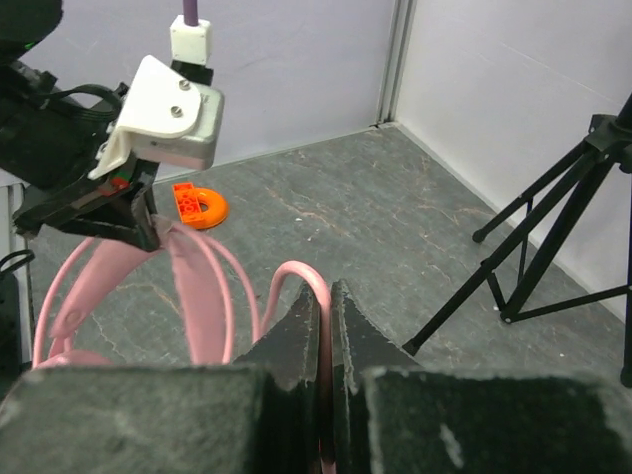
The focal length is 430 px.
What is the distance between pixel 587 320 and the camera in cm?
58.2

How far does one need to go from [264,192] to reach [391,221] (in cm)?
22.2

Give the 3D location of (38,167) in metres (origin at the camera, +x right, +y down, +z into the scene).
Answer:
(-0.154, -0.039, 0.244)

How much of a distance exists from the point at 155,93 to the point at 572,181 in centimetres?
34.7

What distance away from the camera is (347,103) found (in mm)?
925

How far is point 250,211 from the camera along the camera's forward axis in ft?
2.328

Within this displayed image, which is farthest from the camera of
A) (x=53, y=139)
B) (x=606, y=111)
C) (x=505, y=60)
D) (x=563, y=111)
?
(x=505, y=60)

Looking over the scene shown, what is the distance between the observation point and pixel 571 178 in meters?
0.374

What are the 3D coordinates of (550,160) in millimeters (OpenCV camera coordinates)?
(360, -117, 647)

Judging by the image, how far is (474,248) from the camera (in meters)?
0.672

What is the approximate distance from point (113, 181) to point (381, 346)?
0.205 metres

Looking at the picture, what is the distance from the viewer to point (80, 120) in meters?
0.252

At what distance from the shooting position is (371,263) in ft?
2.097

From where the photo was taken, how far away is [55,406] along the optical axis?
32 millimetres

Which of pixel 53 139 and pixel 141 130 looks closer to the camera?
pixel 141 130

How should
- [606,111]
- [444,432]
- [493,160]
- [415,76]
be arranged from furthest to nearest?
[415,76] > [493,160] > [606,111] > [444,432]

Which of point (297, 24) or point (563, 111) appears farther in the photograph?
point (297, 24)

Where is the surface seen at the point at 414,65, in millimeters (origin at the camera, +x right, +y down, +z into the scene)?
(199, -345, 861)

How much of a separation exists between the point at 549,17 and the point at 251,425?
722 millimetres

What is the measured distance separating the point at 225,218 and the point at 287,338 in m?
0.622

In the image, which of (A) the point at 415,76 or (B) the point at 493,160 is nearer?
(B) the point at 493,160

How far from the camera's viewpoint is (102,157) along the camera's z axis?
233mm

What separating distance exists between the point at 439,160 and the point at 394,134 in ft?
0.387
